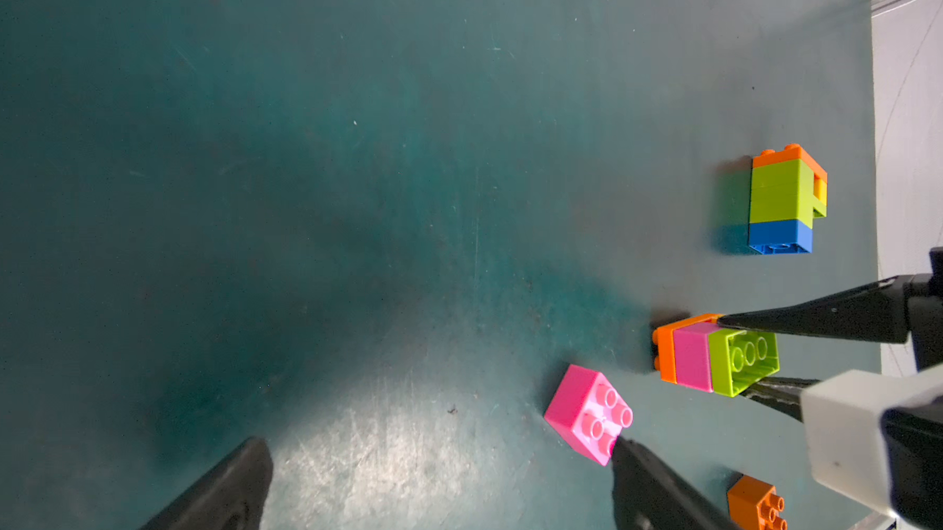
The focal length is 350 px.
Input: Where the orange lego brick at (665, 365) currently is, that's where the lime-and-blue build at (787, 174) should go; what's the move in the camera's left/right, up/down and forward/back directions? (in meters)
Output: left by 0.139; down by 0.125; back by 0.065
Input: Toward the lime-and-blue build: does the small magenta brick at (587, 415) go closer to the camera or farther from the camera?
Output: farther
Input: To come in line with the gripper, should the small magenta brick at (587, 415) be moved right or left in this photo?
Output: left
Input: When the small magenta brick at (587, 415) is moved to the lime-and-blue build, is the motion up or down in the image?
Output: up
